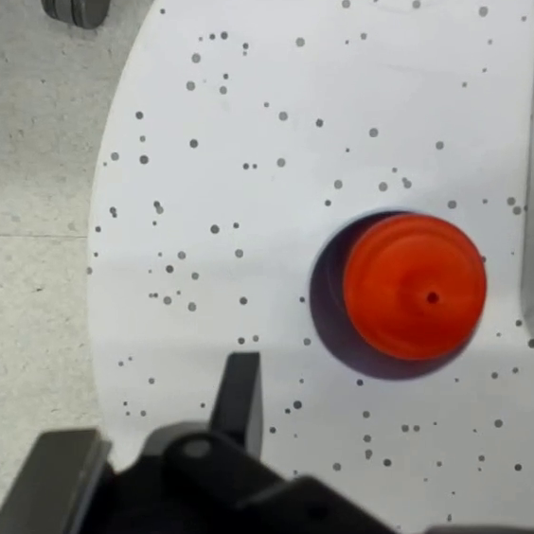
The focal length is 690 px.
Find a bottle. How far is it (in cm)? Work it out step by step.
Position in the image: (414, 287)
Endpoints: (410, 362), (418, 213)
Apparent size = √((418 − 410)² + (362 − 213)²) = 149 px
Real size ≈ 3.4 cm
Distance from the camera = focal length × real size ÷ apparent size = 690 × 3.4 ÷ 149 = 15.7 cm
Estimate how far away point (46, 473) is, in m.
0.104
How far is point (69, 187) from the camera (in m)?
0.799
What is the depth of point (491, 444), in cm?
26.0
